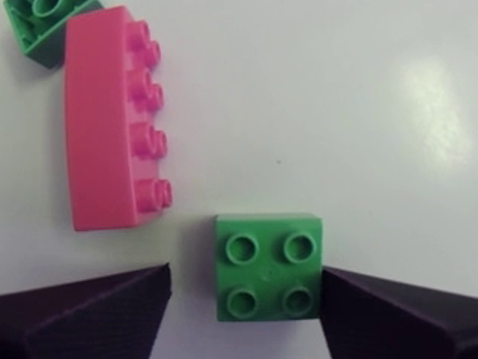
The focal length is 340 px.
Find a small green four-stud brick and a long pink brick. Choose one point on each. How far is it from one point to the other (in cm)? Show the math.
Small green four-stud brick: at (269, 265), depth ≈ 10.6 cm
Long pink brick: at (107, 122), depth ≈ 8.4 cm
Difference in the image plane ≈ 6.1 cm
Depth difference = 10.6 - 8.4 = 2.2 cm
Straight-line distance = √(difference in the image plane² + depth difference²) = √(6.1² + 2.2²) = 6.5 cm
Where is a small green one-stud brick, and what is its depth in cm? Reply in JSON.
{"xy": [51, 6], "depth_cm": 10.2}
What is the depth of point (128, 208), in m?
0.085
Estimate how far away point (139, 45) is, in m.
0.091
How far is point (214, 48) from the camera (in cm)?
11.5
